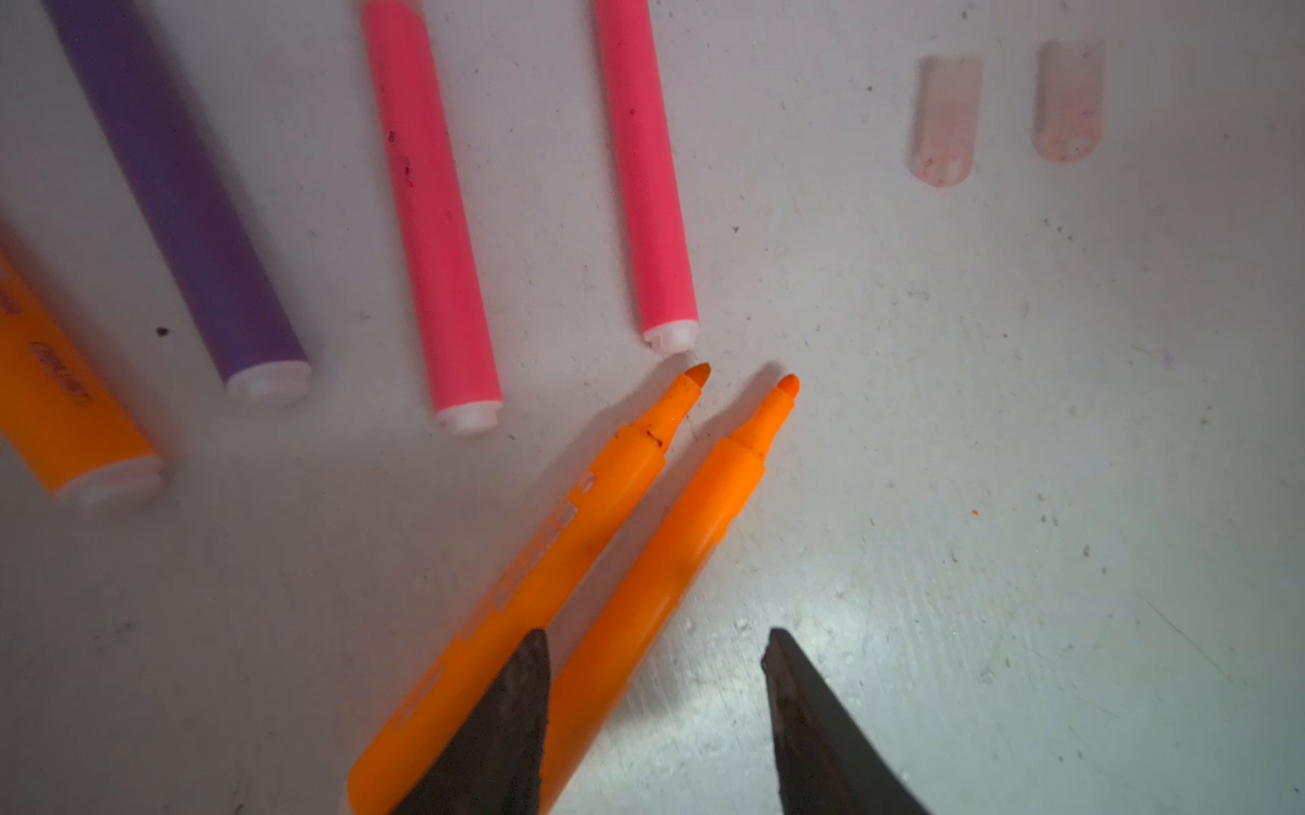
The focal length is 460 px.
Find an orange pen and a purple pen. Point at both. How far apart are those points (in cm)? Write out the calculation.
Orange pen: at (591, 686), depth ≈ 10.5 cm
Purple pen: at (165, 162), depth ≈ 9.8 cm
Difference in the image plane ≈ 14.2 cm
Depth difference = 10.5 − 9.8 = 0.7 cm
Total distance = √(difference in the image plane² + depth difference²) = √(14.2² + 0.7²) = 14.2 cm
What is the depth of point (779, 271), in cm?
13.8
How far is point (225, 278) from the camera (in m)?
0.099
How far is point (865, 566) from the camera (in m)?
0.136
